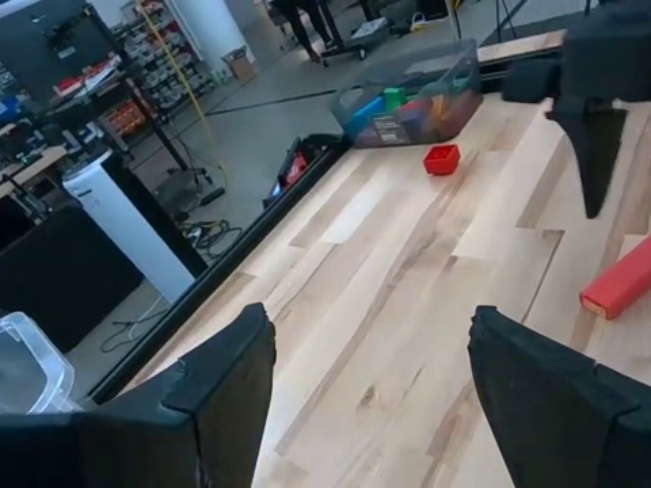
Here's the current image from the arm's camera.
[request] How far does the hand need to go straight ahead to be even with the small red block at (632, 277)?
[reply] 0.173 meters.
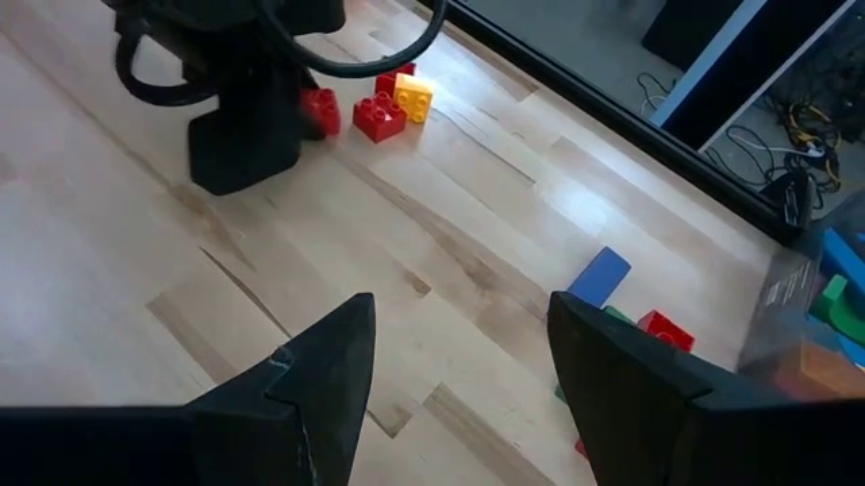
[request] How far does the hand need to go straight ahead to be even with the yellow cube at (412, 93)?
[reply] 0.286 meters.
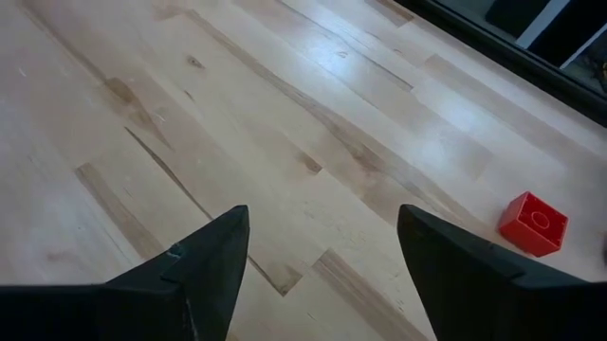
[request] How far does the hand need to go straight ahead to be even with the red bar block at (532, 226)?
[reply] 0.090 meters.
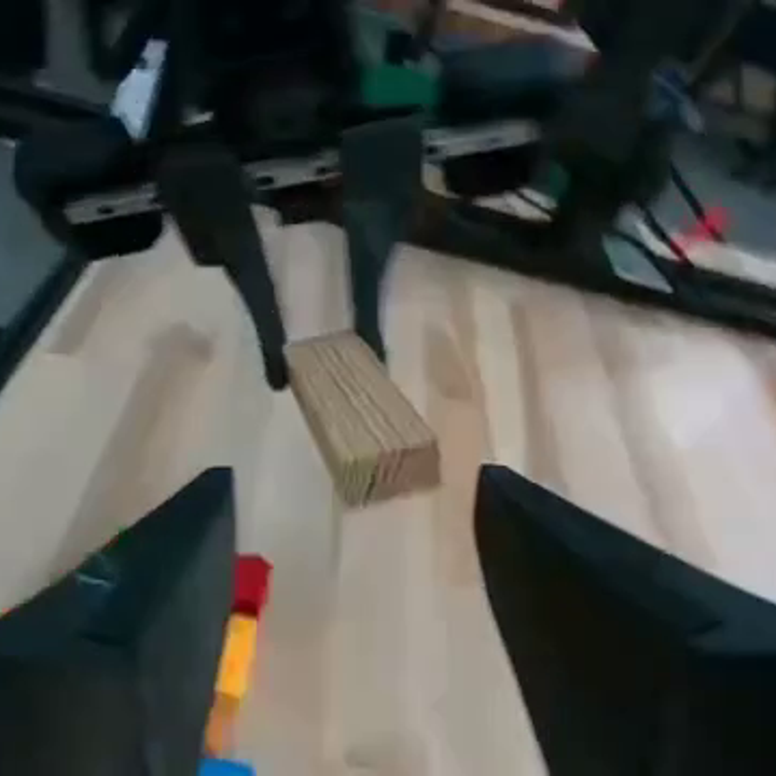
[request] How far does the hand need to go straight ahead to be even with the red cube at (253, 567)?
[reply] 0.145 meters.
